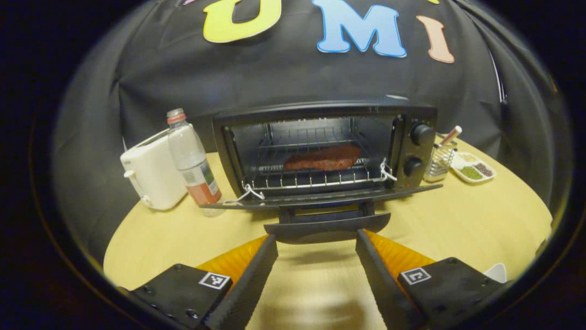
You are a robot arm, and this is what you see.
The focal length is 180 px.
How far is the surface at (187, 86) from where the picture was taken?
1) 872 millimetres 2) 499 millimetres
2)
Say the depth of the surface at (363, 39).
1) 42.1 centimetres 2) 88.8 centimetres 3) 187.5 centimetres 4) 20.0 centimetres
1)
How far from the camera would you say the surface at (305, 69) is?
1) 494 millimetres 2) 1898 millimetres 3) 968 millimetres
1)
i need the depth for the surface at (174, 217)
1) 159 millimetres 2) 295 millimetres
2)
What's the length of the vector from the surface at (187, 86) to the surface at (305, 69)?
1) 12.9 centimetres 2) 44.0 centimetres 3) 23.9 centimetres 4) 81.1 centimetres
2)
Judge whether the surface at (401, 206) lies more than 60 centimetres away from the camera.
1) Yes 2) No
2)
